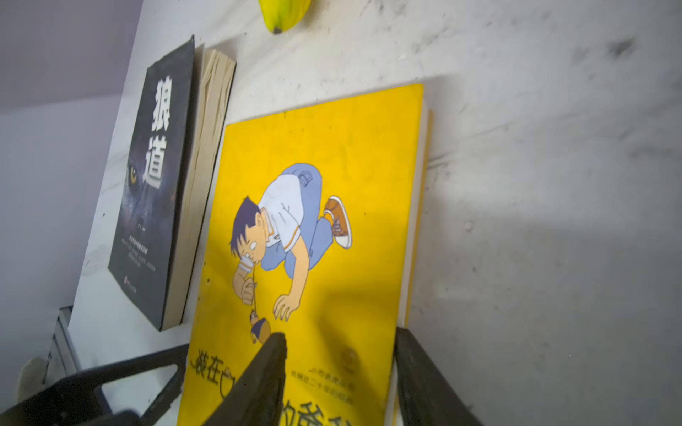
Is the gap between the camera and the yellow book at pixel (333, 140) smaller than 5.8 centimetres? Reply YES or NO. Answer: NO
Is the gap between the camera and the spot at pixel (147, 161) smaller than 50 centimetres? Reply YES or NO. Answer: YES
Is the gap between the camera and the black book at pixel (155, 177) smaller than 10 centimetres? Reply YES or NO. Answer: NO
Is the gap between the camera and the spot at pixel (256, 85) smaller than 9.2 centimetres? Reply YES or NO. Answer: NO
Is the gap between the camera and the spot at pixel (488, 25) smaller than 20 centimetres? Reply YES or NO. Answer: YES
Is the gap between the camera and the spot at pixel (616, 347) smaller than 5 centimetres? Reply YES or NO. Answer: NO
